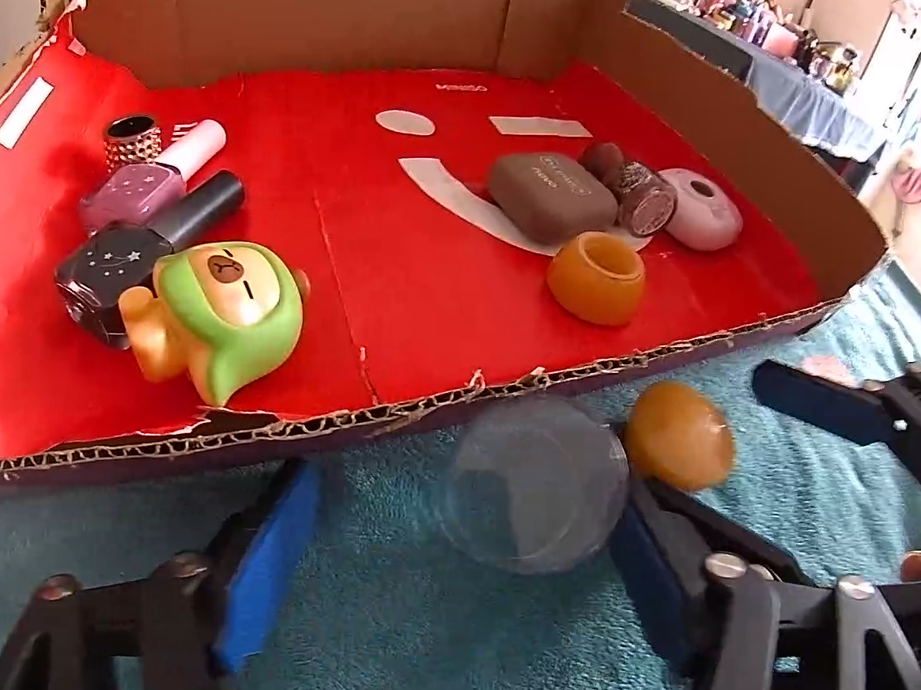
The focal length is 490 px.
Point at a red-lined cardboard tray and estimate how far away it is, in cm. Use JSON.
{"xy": [379, 412], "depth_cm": 8.9}
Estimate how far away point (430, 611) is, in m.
0.10
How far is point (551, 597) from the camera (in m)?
0.11
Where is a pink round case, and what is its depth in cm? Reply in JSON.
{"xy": [702, 219], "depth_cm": 20.2}
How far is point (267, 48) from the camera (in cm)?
24.5
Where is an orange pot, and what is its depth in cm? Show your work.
Location: (597, 278)
Edge pixels: (550, 262), (645, 293)
Apparent size = √((645 - 550)² + (293 - 262)²) = 100 px
Physical size ≈ 3.6 cm
Distance from the camera = focal length × physical size / apparent size = 490 × 3.6 / 100 = 17.6 cm
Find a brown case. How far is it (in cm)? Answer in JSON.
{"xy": [549, 199], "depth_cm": 18.4}
